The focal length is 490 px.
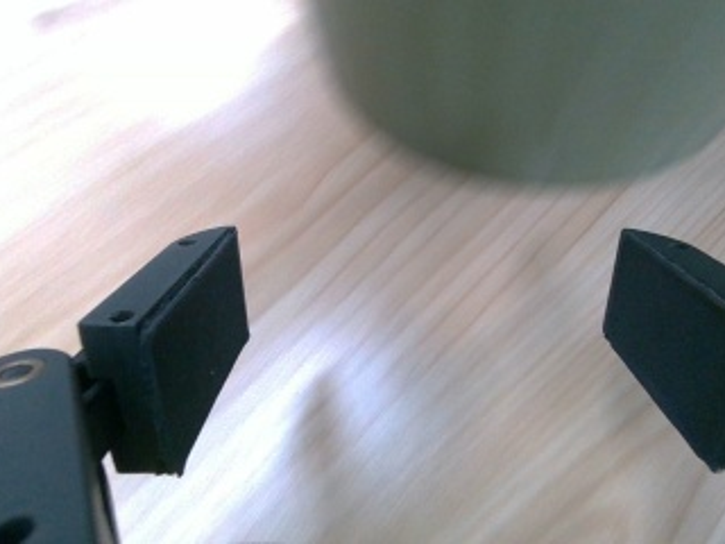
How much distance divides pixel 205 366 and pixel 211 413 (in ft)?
0.18

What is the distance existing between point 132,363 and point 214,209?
0.335 ft

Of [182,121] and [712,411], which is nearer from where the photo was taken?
[712,411]

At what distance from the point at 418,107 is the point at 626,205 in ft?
0.23

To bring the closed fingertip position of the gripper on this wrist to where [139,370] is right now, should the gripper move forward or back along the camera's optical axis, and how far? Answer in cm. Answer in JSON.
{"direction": "back", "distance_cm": 3.7}

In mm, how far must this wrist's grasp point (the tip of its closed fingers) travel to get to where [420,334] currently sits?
37

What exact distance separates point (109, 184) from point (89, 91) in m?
0.05

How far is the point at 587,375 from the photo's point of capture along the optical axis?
0.412ft

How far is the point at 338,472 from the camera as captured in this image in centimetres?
12.3

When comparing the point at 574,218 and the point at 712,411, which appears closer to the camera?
the point at 712,411

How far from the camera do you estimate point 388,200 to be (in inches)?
6.23

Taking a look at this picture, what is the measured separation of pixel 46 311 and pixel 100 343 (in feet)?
0.34

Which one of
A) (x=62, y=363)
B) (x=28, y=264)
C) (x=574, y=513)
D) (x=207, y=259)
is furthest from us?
(x=28, y=264)

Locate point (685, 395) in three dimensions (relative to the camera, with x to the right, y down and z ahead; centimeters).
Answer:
(5.3, 2.0, 7.6)

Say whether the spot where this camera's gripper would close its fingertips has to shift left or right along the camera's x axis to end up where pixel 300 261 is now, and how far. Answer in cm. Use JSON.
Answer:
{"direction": "left", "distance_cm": 3.1}

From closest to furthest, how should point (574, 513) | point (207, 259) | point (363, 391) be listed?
point (207, 259), point (574, 513), point (363, 391)

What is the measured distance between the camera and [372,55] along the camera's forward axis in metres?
0.14

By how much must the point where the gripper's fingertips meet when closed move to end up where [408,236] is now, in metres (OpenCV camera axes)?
(0.002, -0.006, 0.044)

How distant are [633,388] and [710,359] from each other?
57 millimetres

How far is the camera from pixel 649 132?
0.425ft

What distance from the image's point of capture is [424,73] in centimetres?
13.0

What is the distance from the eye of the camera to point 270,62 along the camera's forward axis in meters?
0.20

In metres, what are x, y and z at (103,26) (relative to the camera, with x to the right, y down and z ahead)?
(-0.111, -0.106, 0.219)

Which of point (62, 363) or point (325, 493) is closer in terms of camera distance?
point (62, 363)

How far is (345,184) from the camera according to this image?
0.535 feet

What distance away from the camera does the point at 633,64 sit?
0.354ft

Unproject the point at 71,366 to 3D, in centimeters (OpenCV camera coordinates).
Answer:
(-3.9, 1.3, 6.9)
